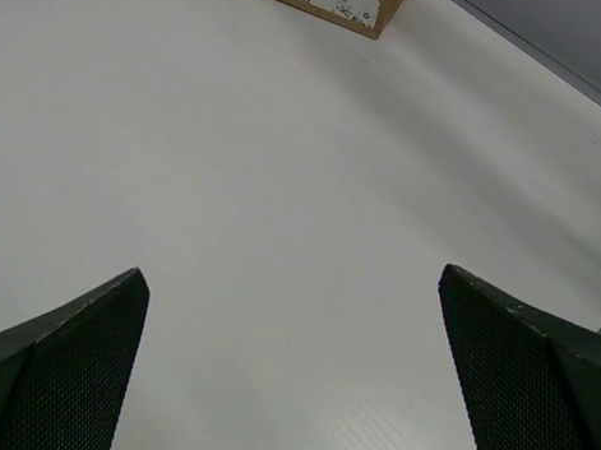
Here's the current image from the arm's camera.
Judging from the image, how far is the table located at (294, 279) from the surface at (313, 205)? Report lengths in mm. Roughly is fine. Digits only. 79
Please compare the table located at (294, 279) and the surface at (553, 179) and say which is nearer to the camera. table located at (294, 279)
Which of these two is further from the camera: the surface at (577, 316), the surface at (157, 64)? surface at (157, 64)
